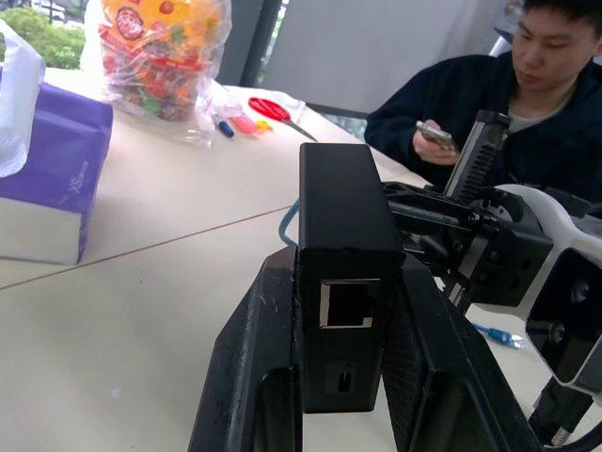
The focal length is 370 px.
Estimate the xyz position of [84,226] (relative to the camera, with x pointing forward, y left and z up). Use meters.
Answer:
(0.235, 0.139, 0.001)

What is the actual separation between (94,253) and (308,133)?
49.8 centimetres

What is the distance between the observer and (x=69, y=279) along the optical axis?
0.238 meters

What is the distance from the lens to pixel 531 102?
0.827m

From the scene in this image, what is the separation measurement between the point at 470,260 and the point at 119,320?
20.1 centimetres

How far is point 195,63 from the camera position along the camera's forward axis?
0.427 metres

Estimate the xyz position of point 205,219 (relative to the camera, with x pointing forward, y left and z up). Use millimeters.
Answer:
(347, 89, 7)

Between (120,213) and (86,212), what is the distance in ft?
0.271

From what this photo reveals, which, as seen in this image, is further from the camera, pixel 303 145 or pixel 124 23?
pixel 124 23

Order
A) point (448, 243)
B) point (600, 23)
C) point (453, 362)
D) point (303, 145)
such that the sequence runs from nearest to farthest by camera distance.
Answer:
point (453, 362) → point (303, 145) → point (448, 243) → point (600, 23)

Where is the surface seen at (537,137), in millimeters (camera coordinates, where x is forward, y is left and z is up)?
(824, -533, 204)

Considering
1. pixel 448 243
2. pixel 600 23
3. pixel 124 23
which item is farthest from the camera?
pixel 600 23

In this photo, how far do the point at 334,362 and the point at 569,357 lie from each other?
94mm

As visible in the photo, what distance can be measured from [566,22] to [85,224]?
901 mm

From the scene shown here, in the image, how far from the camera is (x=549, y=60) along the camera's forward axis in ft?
2.502

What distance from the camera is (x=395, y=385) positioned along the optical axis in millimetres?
72

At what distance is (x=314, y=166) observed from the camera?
0.099 m

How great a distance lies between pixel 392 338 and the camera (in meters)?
0.076

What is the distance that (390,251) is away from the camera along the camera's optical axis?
72mm

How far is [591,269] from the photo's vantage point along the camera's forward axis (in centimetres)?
13.1

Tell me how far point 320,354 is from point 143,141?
1.328ft

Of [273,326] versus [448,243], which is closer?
[273,326]

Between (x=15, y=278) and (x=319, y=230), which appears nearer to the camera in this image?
(x=319, y=230)
